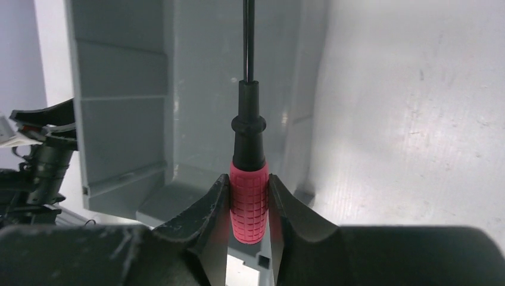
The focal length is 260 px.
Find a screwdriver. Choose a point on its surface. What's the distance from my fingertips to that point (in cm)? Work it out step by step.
Where the fingertips would meet: pixel (250, 176), depth ≈ 14.9 cm
Screwdriver: pixel (249, 166), depth ≈ 12.7 cm
Forward = object depth − fingertip depth = 12.7 − 14.9 = -2.2 cm
Right of the fingertips ≈ 0.0 cm
Down from the fingertips ≈ -0.7 cm
Distance = √(forward² + right² + down²) = √((-2.2)² + 0.0² + (-0.7)²) = 2.3 cm
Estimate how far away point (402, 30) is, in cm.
29.8
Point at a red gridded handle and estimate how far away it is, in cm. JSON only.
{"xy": [249, 193], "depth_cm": 13.3}
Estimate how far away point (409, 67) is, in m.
0.302
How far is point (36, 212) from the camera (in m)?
0.428
